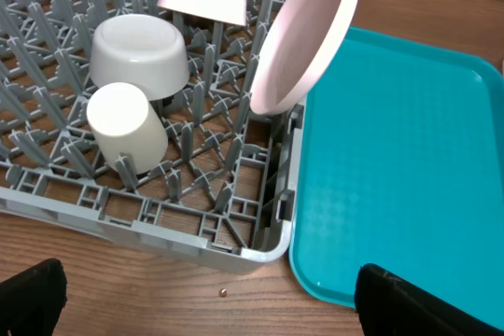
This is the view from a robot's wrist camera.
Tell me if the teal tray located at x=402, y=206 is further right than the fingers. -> Yep
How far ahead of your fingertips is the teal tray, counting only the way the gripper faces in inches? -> 10.2 in
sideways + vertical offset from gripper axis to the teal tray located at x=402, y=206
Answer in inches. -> Right 9.7 in, down 5.7 in
